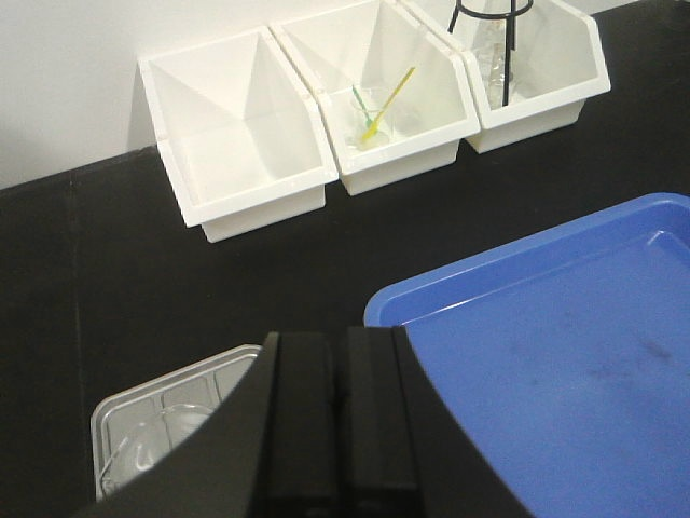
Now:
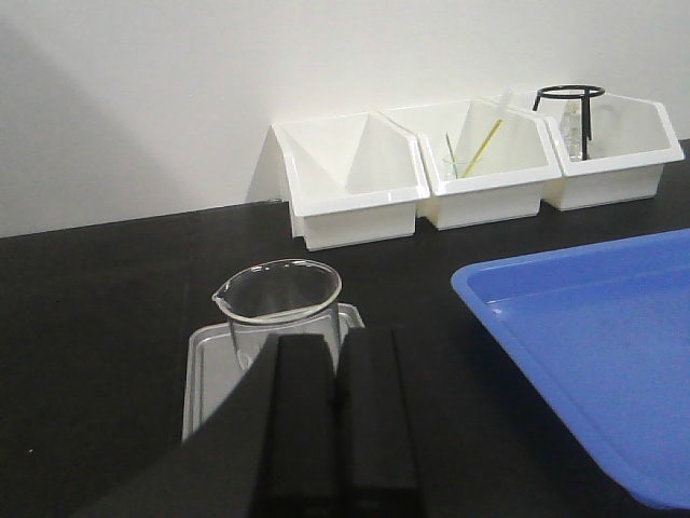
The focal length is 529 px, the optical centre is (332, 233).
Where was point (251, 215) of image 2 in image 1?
[138, 177]
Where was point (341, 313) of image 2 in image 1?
[250, 354]
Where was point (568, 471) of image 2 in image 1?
out of view
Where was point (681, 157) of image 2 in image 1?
[607, 87]
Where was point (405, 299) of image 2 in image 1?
[319, 322]
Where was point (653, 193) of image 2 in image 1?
[574, 120]
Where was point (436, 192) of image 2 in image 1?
[345, 171]
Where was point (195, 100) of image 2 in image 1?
[30, 45]
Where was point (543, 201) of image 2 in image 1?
[461, 138]
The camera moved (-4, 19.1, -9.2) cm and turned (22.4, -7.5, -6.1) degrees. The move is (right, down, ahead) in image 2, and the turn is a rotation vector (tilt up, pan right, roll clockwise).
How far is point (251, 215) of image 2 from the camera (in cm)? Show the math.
Match in image 1: (138, 177)
Lens distortion: small
Corrected for the turn = (138, 177) rotated by (-22.4, 7.5, 6.1) degrees = (205, 369)
Parallax in y = 369 - 215 = 154 px
Pixels from centre = 369 - 233 = 136 px
Depth = (focal length * move down - pixels from centre * move ahead) / parallax = (529 * 19.1 - 136 * (-9.2)) / 154 = (10103.9 - (-1251.2)) / 154 = 11355.1 / 154 = 73.7 cm
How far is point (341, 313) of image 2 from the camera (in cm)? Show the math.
Match in image 1: (250, 354)
Lens distortion: small
Corrected for the turn = (250, 354) rotated by (-22.4, 7.5, 6.1) degrees = (285, 595)
Parallax in y = 595 - 313 = 282 px
Pixels from centre = 595 - 233 = 362 px
Depth = (focal length * move down - pixels from centre * move ahead) / parallax = (529 * 19.1 - 362 * (-9.2)) / 282 = (10103.9 - (-3330.4)) / 282 = 13434.3 / 282 = 47.6 cm
